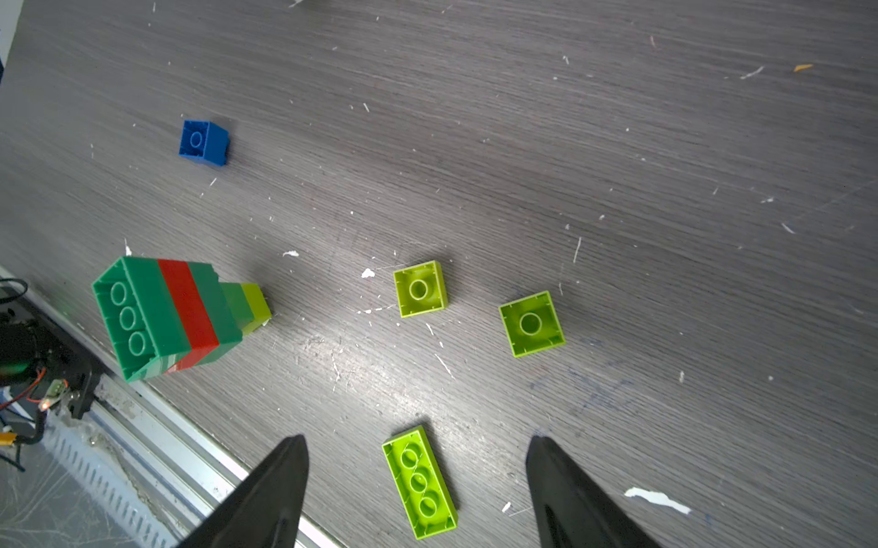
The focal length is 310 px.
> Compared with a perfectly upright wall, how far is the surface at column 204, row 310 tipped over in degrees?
8
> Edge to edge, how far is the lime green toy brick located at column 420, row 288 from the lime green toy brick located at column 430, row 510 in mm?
75
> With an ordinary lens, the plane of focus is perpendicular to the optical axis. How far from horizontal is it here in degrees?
14
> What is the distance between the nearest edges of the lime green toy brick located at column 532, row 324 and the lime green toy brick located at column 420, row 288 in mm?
36
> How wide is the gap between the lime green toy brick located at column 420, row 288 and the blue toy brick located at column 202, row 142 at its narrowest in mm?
202
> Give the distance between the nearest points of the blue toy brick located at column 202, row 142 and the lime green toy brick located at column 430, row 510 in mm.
270
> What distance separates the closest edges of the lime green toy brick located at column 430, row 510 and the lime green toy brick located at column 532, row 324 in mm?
85
